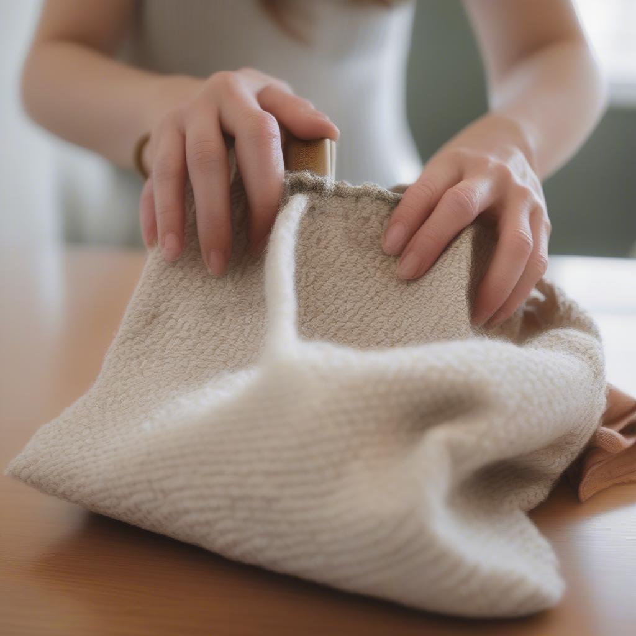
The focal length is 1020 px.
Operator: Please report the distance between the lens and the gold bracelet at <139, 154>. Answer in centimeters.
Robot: 81.6 centimeters
